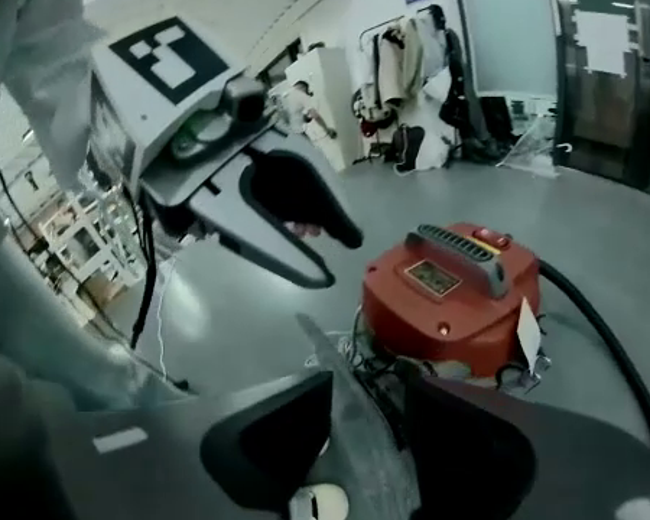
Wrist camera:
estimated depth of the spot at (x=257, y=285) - 4.1 ft
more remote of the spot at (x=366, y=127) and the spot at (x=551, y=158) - the spot at (x=366, y=127)
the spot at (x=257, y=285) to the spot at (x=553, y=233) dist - 5.3 ft
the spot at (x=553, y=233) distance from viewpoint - 2.4 ft
